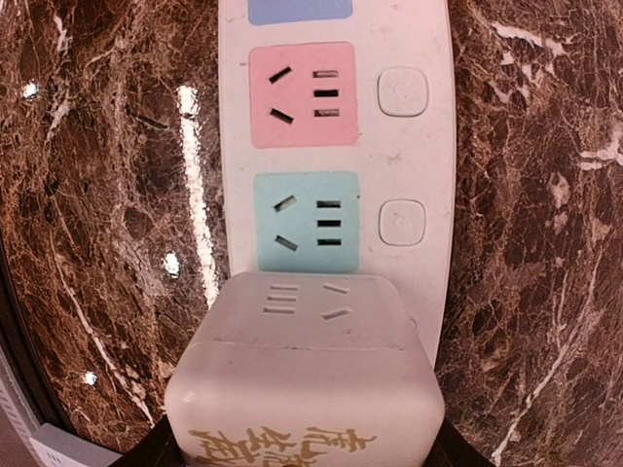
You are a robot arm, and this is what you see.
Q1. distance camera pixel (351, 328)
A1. 75 millimetres

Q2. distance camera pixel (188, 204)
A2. 143 millimetres

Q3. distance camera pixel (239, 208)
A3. 110 millimetres

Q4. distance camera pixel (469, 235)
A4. 132 millimetres

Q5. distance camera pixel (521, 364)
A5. 144 millimetres

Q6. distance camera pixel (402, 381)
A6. 58 millimetres

